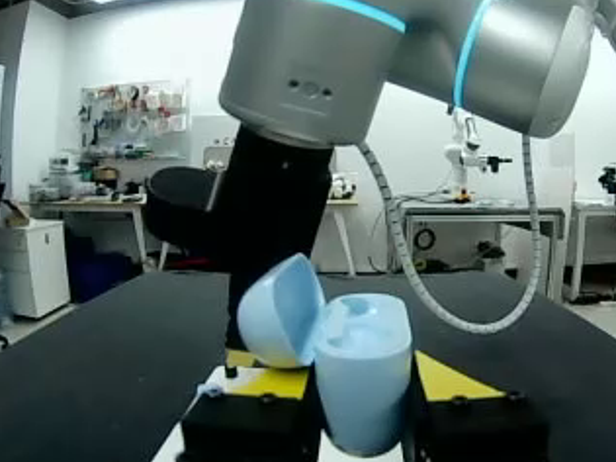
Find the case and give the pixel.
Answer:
[362, 378]

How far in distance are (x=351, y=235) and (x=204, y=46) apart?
1982 mm

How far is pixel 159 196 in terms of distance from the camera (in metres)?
0.241

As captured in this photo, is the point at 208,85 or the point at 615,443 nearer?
the point at 615,443

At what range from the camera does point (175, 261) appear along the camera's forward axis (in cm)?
288.0

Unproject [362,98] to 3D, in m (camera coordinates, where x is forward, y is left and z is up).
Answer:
(0.218, -0.029, 0.073)

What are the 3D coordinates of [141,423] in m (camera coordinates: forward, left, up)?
(0.281, 0.135, -0.151)

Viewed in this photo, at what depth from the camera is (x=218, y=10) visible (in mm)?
3098

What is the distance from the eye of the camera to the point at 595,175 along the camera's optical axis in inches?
112.43

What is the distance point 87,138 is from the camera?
3335 mm

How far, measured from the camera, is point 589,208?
2390 millimetres

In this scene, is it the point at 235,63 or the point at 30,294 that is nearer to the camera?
the point at 235,63

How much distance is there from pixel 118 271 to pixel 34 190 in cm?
115.8

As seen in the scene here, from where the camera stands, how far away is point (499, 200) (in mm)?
2581

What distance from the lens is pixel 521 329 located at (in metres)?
0.441

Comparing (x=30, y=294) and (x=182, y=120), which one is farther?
(x=182, y=120)

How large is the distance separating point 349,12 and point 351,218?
2.956 metres

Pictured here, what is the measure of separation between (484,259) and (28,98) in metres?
4.069
